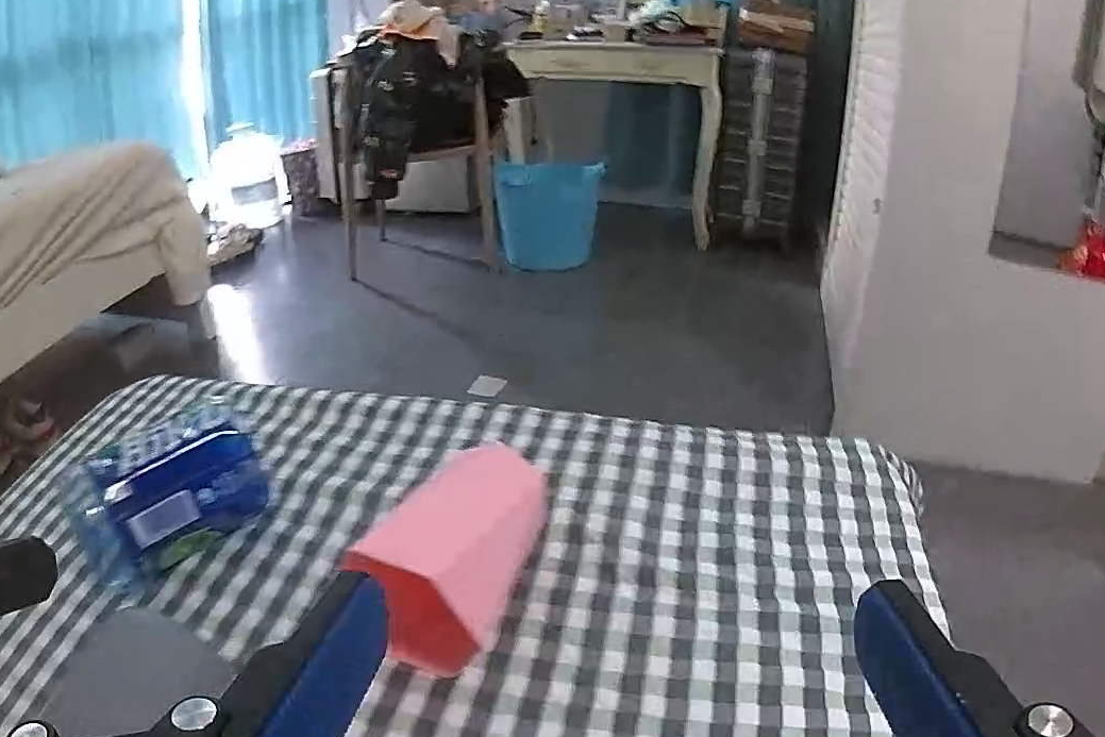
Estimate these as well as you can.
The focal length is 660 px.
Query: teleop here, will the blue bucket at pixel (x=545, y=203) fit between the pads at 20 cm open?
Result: no
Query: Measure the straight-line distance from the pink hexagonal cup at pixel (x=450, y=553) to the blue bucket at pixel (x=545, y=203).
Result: approx. 179.1 cm
